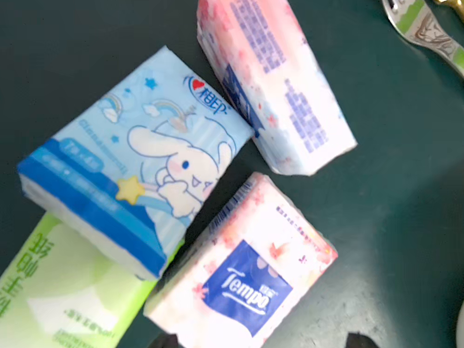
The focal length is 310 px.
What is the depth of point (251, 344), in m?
0.12
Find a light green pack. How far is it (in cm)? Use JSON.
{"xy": [48, 323], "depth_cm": 11.9}
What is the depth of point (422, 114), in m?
0.18
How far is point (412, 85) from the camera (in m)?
0.18
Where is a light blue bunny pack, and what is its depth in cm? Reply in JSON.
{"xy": [126, 172], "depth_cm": 10.6}
